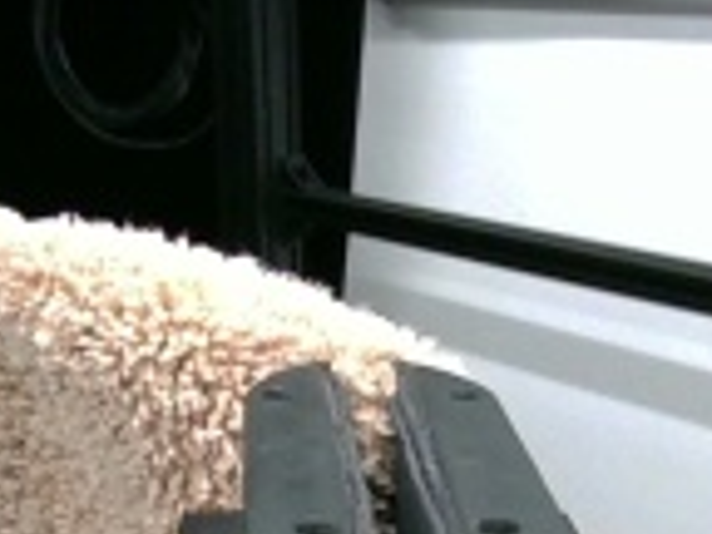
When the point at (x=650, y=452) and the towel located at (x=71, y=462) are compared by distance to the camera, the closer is the towel located at (x=71, y=462).
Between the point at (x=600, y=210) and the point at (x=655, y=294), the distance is 0.37 meters.
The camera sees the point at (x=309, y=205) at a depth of 1.33 meters.
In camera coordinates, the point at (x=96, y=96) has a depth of 1.37 meters.
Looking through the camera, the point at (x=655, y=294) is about 1.04 meters away.
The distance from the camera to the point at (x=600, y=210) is 1.40 meters.
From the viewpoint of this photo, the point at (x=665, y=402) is 1.41 meters away.
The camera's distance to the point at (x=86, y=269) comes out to 0.16 meters.
